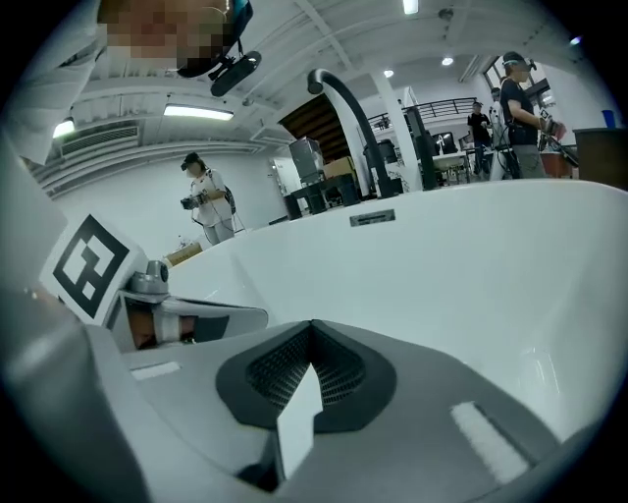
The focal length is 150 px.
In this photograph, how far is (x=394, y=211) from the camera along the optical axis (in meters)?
0.304

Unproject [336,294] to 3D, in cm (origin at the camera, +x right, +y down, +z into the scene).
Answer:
(7.0, 14.2, 45.1)

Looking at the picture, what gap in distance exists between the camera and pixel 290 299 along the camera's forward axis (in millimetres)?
564

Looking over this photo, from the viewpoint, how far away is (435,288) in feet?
0.968

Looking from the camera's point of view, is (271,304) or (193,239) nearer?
(271,304)

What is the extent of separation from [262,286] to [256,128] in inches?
160.08

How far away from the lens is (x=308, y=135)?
10.695 feet

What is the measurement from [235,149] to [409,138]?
151.01 inches

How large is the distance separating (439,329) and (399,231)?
0.303 meters

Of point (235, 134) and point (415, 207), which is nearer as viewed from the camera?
point (415, 207)

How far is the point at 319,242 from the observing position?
43.0 centimetres

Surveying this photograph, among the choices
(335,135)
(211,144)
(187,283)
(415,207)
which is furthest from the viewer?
(335,135)

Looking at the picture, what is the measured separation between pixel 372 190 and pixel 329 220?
2.739 m

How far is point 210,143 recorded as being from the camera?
230.1 cm

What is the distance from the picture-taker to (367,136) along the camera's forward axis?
28.4cm

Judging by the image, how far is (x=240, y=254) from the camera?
667 millimetres

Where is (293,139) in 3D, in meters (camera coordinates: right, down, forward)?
(-0.625, -3.437, 3.988)

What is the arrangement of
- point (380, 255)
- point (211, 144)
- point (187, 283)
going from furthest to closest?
point (211, 144) > point (187, 283) > point (380, 255)

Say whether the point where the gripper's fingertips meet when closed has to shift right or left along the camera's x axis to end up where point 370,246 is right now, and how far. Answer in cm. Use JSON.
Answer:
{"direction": "right", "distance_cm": 14.8}

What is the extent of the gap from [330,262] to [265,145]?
175.18 inches

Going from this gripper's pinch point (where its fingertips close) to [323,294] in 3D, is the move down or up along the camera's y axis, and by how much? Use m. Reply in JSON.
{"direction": "down", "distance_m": 0.097}

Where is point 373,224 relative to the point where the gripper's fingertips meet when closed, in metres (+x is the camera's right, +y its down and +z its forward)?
(0.149, -0.112, 0.231)

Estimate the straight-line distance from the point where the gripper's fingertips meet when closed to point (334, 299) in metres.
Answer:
0.377

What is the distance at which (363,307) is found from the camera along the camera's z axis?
1.362ft

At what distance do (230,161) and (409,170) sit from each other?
3979 millimetres

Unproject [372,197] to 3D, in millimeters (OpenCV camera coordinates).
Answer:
(1096, -957, 2590)

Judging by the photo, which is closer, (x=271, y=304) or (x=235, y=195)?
(x=271, y=304)
